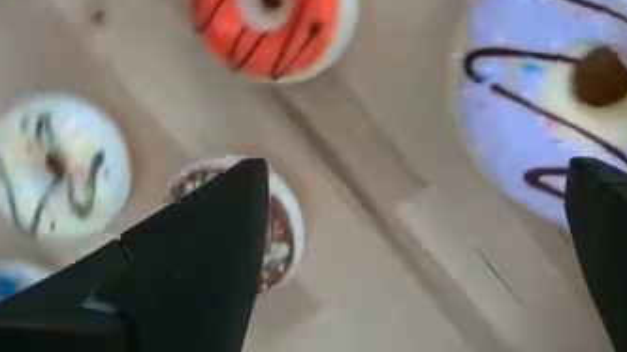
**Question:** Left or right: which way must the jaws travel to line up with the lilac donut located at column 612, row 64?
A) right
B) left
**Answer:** A

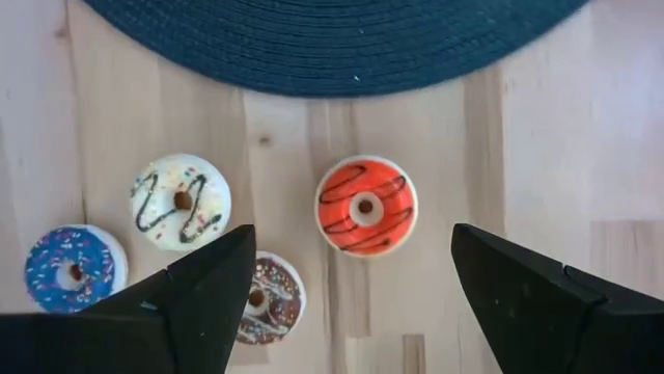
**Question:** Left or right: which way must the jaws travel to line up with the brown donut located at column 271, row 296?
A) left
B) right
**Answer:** A

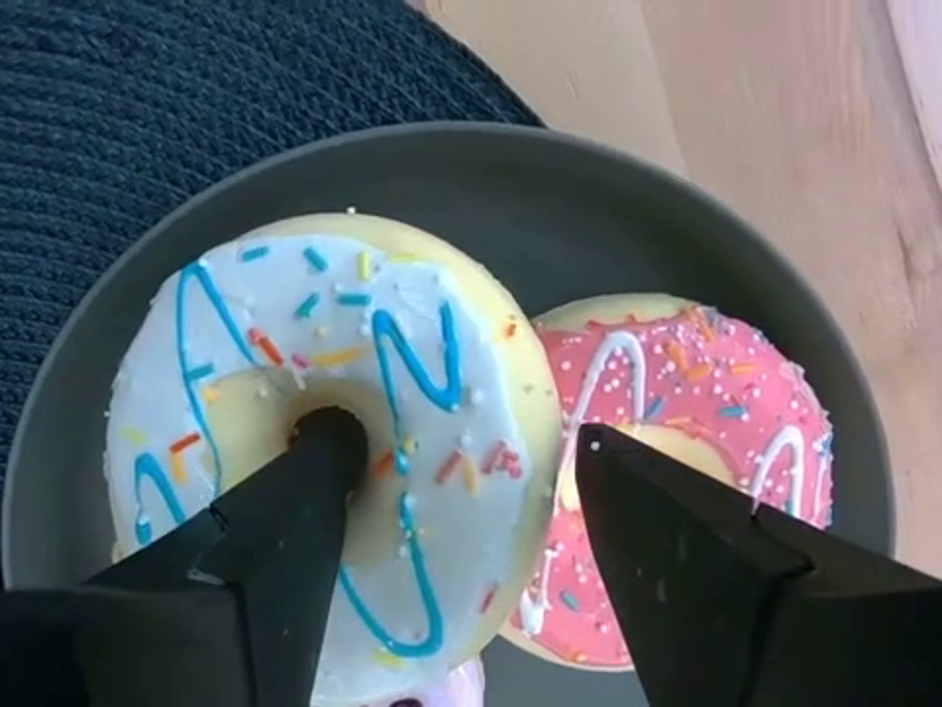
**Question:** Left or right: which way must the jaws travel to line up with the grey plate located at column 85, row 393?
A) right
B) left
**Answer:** B

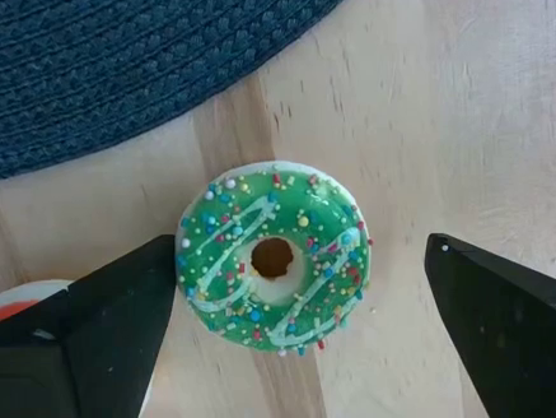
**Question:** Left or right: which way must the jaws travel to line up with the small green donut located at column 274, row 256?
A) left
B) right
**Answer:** A

